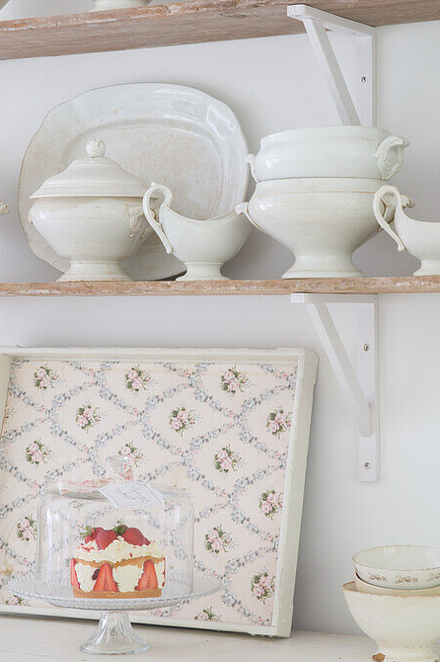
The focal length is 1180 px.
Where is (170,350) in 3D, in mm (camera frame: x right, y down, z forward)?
(-77, 29, 1838)

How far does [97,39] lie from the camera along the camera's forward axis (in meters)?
1.80

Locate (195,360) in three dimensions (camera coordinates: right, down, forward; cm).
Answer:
(-4, 4, 183)

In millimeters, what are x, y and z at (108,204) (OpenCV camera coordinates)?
(-162, -183, 1698)

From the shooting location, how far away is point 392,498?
1.74m

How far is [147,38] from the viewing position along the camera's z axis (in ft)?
5.91

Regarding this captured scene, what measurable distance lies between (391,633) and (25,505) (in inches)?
26.1

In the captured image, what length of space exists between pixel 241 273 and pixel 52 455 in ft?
1.40

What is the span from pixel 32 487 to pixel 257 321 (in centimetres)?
46

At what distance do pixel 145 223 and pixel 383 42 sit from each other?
1.46 feet

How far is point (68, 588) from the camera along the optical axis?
1669 millimetres

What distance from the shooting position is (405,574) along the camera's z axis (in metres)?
1.55

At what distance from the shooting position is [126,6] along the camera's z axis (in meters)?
1.74

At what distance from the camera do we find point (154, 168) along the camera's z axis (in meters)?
1.85

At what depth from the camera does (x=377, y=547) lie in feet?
5.41

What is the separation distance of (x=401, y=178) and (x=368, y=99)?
0.41ft

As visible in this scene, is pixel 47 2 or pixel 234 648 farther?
pixel 47 2

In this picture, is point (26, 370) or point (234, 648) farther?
point (26, 370)

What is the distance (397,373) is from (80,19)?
0.69 metres

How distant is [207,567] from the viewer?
177 centimetres
